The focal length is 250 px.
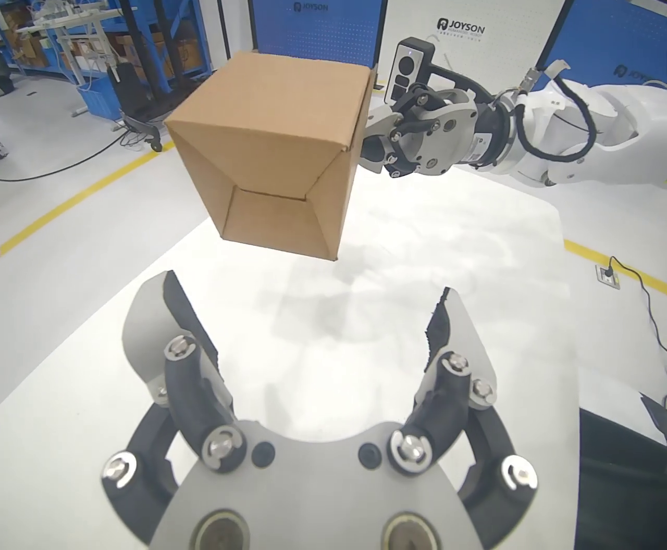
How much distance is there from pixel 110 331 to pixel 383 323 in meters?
0.346

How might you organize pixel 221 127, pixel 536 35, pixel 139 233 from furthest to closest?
pixel 536 35
pixel 139 233
pixel 221 127

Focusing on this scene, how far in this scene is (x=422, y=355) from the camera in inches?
12.20

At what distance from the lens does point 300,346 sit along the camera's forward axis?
0.306 meters

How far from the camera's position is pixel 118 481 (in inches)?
2.42

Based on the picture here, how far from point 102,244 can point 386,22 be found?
9.802 feet

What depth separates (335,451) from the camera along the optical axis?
5.9cm

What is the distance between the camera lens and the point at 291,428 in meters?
0.250

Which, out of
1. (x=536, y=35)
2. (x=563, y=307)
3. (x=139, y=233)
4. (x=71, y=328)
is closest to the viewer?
(x=563, y=307)

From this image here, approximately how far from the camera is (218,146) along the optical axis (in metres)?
0.108

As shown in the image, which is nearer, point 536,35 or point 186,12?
point 536,35

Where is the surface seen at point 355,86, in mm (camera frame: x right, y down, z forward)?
(18, -93, 117)

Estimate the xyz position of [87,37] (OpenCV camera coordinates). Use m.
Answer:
(-1.803, -1.882, 1.665)

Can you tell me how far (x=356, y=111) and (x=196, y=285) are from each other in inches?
12.47

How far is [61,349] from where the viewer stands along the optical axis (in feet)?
0.916

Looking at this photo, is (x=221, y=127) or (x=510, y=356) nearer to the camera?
(x=221, y=127)

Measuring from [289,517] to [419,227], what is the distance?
0.466 metres

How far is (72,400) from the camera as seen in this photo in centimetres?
24.6

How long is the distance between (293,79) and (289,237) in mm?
81

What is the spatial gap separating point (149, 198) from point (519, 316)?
1758 mm

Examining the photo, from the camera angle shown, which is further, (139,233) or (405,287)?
(139,233)

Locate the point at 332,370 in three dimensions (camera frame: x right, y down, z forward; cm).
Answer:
(1.6, 10.6, 29.1)

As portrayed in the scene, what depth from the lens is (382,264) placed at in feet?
1.291
